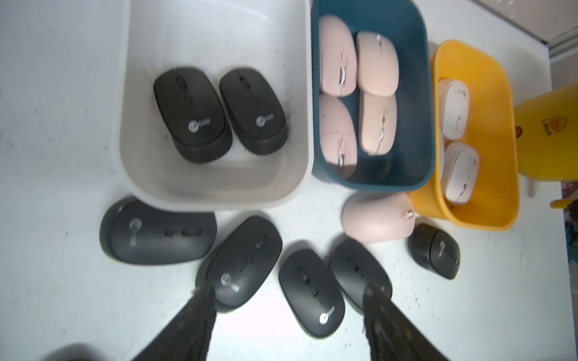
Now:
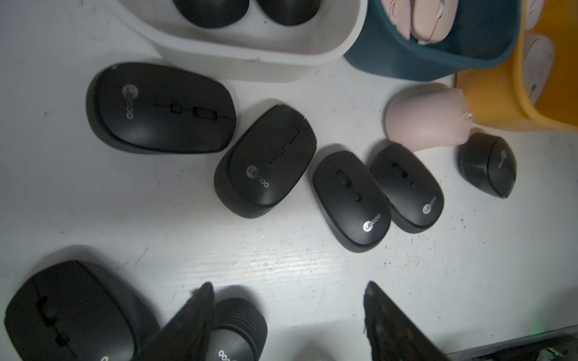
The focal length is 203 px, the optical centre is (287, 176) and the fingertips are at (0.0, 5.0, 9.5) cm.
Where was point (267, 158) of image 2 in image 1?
[238, 266]
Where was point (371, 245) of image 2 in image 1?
[328, 334]
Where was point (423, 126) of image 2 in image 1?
[372, 225]
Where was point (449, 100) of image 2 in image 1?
[390, 207]
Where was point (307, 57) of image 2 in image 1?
[269, 203]
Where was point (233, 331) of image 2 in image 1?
out of view
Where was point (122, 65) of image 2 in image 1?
[129, 206]
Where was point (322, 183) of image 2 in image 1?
[285, 280]
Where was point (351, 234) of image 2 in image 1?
[310, 326]
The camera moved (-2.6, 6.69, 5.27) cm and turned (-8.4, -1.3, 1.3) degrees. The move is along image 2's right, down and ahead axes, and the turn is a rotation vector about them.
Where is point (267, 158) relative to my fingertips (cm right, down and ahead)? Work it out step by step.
In image 1: (238, 266)
Lens distortion: small, but non-square pixels can throw off triangulation
Depth ≈ 16.0 cm
Right of the camera = (x − centre x) × depth ÷ focal length = (267 − 287) × 16.0 ÷ 203 = -1.6 cm
Down from the camera = (y − centre y) × depth ÷ focal length = (158 − 176) × 16.0 ÷ 203 = -1.4 cm
Offset = (right, down, depth) − fingertips = (-1.6, -1.4, 16.0) − (0.0, 5.0, 9.5) = (-1.6, -6.4, 6.5) cm
Is that point where the fingertips would close? no
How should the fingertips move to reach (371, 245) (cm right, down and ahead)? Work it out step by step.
In image 1: (328, 334)
Lens distortion: small, but non-square pixels can throw off triangulation
Depth ≈ 18.9 cm
Right of the camera ≈ 7.8 cm
Down from the camera ≈ 6.0 cm
Offset = (right, down, depth) − fingertips = (7.8, 6.0, 18.9) − (0.0, 5.0, 9.5) = (7.8, 1.0, 9.4) cm
Is that point where the fingertips would close? no
